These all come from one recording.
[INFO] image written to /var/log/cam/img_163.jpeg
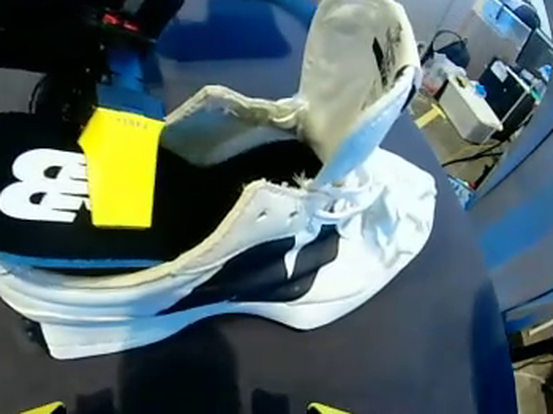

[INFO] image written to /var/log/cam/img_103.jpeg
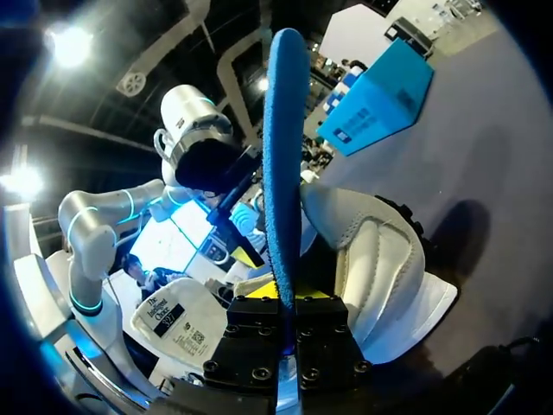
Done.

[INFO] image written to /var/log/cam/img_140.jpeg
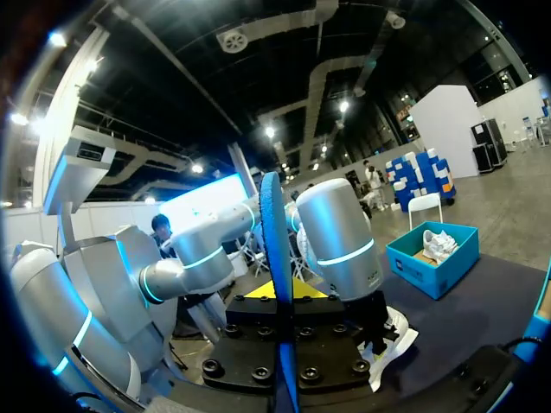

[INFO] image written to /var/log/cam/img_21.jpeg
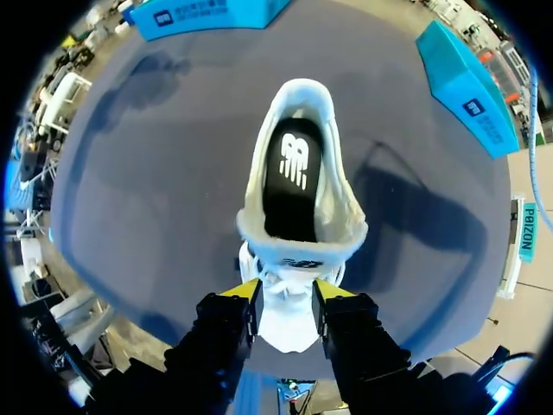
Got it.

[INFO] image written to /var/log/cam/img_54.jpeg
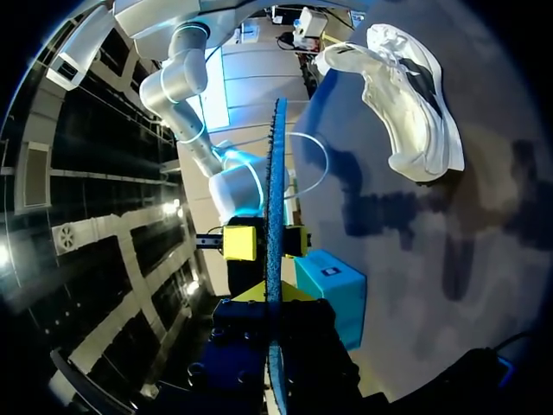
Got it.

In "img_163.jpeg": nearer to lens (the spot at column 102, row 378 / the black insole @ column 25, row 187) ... black insole @ column 25, row 187
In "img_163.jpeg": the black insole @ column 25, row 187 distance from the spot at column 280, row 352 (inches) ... 7
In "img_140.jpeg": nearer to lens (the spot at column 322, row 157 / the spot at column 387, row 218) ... spot at column 387, row 218
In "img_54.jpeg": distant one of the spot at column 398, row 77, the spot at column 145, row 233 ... spot at column 145, row 233
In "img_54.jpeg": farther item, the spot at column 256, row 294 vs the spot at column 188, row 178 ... spot at column 188, row 178
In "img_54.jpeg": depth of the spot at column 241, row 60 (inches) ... 75
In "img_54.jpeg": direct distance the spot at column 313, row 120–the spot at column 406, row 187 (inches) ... 20
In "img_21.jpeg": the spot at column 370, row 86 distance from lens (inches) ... 10
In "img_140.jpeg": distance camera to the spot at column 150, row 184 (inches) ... 211
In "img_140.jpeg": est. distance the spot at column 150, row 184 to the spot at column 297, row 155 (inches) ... 223
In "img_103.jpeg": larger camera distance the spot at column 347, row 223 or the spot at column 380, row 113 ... spot at column 380, row 113
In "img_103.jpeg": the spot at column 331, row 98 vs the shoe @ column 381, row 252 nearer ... shoe @ column 381, row 252
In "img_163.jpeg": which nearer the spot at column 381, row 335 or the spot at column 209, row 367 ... spot at column 209, row 367
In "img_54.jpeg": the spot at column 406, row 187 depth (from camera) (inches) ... 11
